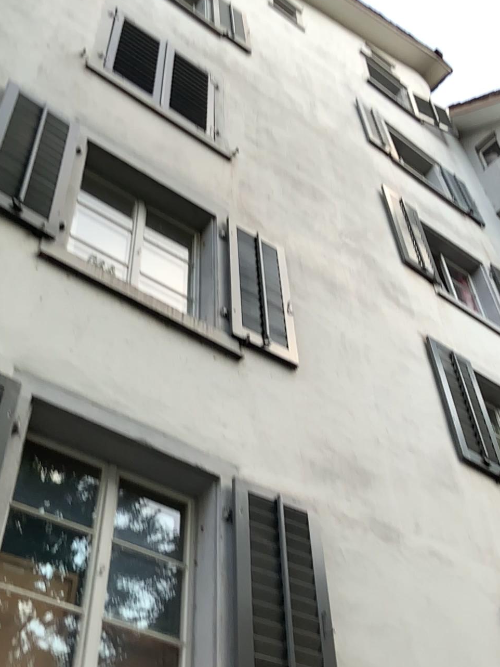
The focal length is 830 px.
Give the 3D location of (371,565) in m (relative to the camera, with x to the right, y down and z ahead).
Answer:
(0.69, 1.32, 4.69)

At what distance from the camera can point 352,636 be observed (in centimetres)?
423

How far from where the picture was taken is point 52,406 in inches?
158

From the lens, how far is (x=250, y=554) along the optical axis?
412 cm

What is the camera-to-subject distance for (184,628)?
3.81 meters

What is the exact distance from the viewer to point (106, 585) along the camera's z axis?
375 cm

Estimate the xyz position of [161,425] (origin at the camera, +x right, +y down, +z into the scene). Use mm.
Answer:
(-467, 487, 4383)

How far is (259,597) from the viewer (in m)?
3.97

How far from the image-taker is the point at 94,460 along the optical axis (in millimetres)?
4192

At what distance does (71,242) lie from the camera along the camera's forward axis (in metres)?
4.95

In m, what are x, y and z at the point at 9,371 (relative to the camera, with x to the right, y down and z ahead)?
(-1.14, 0.18, 3.94)

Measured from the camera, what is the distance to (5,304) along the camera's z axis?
423 cm
